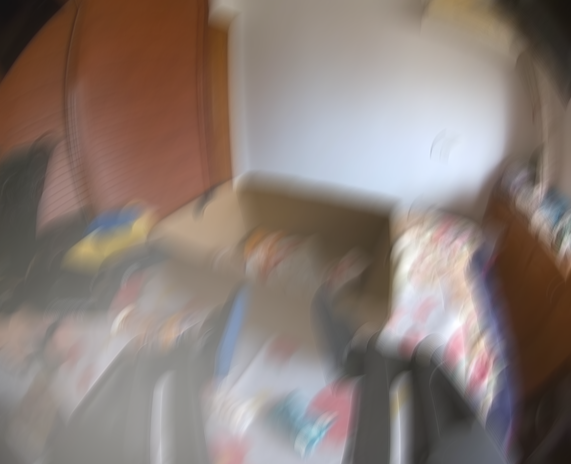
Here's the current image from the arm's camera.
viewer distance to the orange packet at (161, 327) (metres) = 0.252
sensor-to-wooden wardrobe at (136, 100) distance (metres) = 0.603
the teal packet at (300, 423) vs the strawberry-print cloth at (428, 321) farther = strawberry-print cloth
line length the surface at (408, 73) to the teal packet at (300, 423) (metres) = 1.967
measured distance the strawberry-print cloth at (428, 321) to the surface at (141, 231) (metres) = 0.756
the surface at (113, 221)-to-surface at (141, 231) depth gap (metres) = 0.410
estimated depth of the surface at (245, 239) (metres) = 0.461
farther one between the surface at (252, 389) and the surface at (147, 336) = surface at (147, 336)
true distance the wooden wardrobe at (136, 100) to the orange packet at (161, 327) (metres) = 0.846
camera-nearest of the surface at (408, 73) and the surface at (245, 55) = surface at (408, 73)
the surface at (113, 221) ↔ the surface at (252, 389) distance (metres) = 0.239
